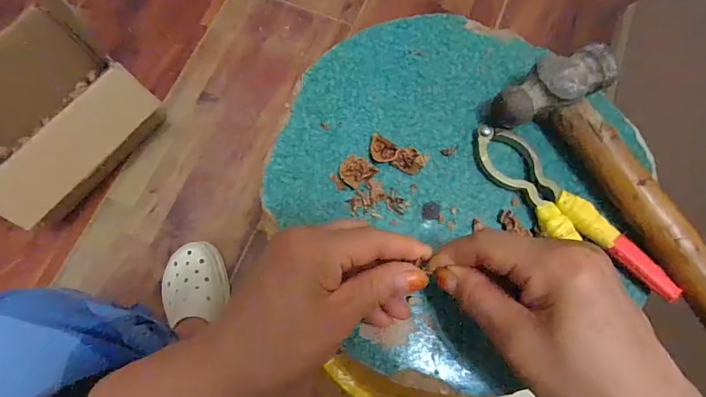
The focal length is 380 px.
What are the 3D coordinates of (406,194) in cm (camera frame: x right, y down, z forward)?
(3.9, -0.3, 27.9)

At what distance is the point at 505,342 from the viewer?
0.601ft

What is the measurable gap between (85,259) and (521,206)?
0.778 metres

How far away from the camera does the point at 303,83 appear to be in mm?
298

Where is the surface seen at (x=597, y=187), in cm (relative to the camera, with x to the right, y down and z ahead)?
(17.6, -0.8, 27.5)

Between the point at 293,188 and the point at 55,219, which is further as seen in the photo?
the point at 55,219

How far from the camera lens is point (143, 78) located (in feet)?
2.637

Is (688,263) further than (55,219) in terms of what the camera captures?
No

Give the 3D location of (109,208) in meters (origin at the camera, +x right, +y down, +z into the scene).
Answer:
(-0.485, 0.019, 0.750)

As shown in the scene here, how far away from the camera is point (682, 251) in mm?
248

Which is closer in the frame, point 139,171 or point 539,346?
point 539,346

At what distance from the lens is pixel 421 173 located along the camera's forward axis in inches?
11.18

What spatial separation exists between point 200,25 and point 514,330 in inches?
36.38

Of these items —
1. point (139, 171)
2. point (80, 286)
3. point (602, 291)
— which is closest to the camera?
point (602, 291)

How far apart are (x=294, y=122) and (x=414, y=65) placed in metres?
0.109

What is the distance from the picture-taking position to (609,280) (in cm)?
16.7

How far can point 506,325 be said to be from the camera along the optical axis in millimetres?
184

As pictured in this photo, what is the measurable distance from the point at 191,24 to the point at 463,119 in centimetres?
79.7

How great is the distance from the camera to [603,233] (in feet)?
0.850

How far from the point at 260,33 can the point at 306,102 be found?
2.176 feet

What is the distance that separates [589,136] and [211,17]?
859 mm

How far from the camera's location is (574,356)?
16.2 centimetres

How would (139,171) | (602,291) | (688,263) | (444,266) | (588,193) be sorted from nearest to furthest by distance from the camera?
1. (602,291)
2. (444,266)
3. (688,263)
4. (588,193)
5. (139,171)
